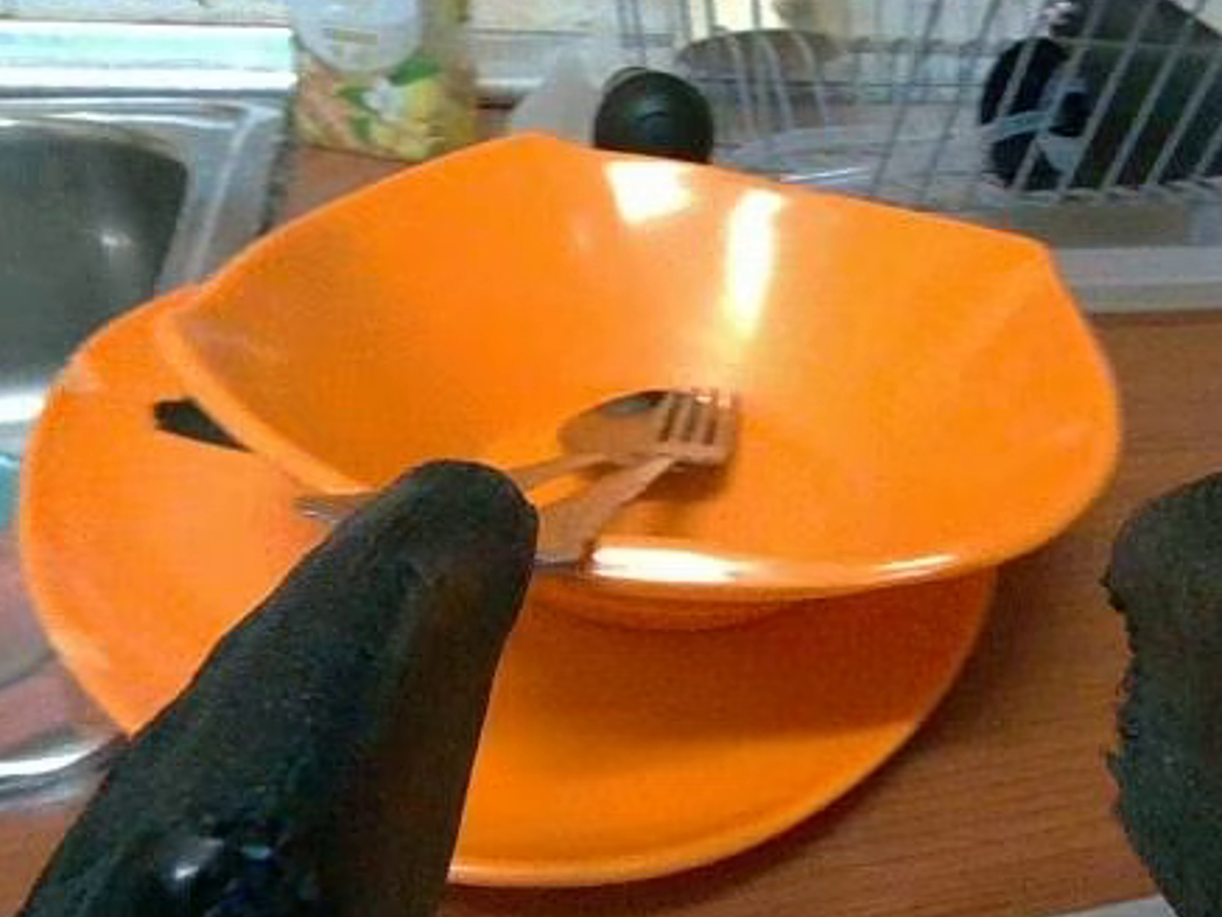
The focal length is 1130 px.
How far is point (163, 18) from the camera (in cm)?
59.1
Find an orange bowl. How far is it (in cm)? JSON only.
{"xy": [938, 322], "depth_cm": 29.1}
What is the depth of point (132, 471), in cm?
26.0
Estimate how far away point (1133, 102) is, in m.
0.465
